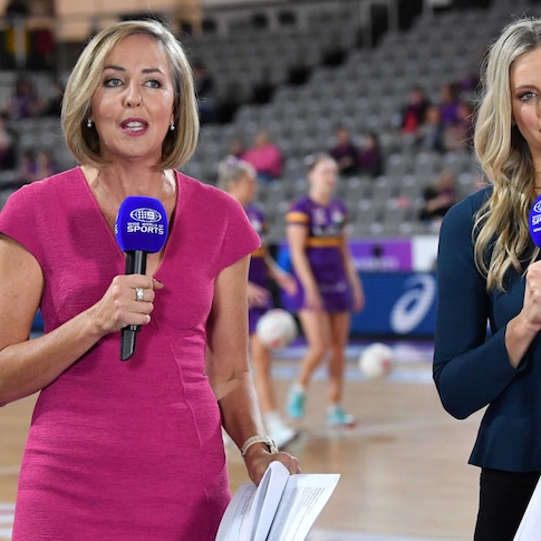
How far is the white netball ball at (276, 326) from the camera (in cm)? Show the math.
Opposite edges: (255, 328), (297, 328)
True size: about 29.8 cm
Size in the image = 297 - 255 = 42 px
Focal length: about 1390 px
Depth = focal length * true size / size in the image = 1390 * 29.8 / 42 = 986.2 cm
